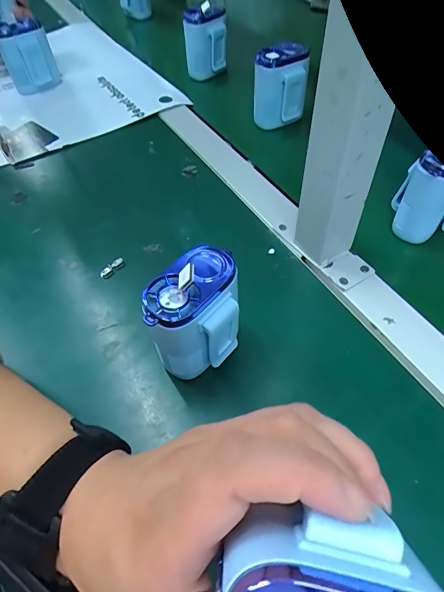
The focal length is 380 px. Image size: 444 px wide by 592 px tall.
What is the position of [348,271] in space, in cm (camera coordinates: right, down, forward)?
(11.2, -2.1, 34.0)

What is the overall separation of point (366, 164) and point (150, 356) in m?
0.215

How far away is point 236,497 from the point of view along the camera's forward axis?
10.8 cm

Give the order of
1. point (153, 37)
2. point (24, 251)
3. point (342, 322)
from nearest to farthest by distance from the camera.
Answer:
1. point (342, 322)
2. point (24, 251)
3. point (153, 37)

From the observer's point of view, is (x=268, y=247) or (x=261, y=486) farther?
(x=268, y=247)

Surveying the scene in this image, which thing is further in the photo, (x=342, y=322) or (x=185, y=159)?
(x=185, y=159)

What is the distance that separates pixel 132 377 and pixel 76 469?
116mm

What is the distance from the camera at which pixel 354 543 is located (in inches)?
4.23

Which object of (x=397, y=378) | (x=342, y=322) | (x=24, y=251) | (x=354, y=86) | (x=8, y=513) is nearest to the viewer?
(x=8, y=513)

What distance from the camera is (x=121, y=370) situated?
29.8 cm

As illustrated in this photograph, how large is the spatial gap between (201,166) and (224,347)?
257 millimetres

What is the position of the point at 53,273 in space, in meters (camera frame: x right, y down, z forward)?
(-0.160, -0.022, 0.366)

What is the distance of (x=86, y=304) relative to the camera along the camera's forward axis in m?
0.340

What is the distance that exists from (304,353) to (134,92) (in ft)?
1.819

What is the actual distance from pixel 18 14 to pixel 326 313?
1.799 feet

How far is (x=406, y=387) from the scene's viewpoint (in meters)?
0.280

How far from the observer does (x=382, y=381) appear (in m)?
0.282

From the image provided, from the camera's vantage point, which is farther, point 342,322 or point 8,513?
point 342,322

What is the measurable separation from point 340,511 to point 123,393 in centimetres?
20.5

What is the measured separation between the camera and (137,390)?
0.285 metres

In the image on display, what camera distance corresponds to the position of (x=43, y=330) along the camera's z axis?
33.2 cm

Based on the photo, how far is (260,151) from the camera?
526 mm

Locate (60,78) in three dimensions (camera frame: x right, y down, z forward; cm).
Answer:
(-23.7, -31.8, 57.1)
